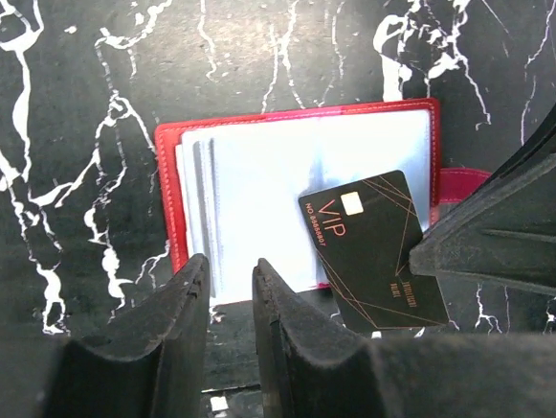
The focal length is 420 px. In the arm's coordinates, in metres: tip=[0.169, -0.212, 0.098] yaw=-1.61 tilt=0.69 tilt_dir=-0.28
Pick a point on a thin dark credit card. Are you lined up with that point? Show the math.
Thin dark credit card: pixel (360, 215)
Where the gripper would land, going straight down: (204, 222)
Offset right in the image ≈ 0.075 m
Offset up in the image ≈ 0.006 m
Image right, in the arm's axes = (cos(yaw), sin(yaw)) = (cos(-1.61), sin(-1.61)) = (-0.039, -0.999)
Image up, in the arm's axes = (-sin(yaw), cos(yaw)) = (0.999, -0.039)
Move = offset right × image right + offset up × image up = 0.075 × (-0.039, -0.999) + 0.006 × (0.999, -0.039) = (0.003, -0.075) m
Target = tip + move = (0.169, -0.212) + (0.003, -0.075) = (0.172, -0.287) m
Length of the move = √(0.003² + (-0.075)²) = 0.075 m
Lined up (within 0.02 m)? 0.075 ≥ 0.02, so no
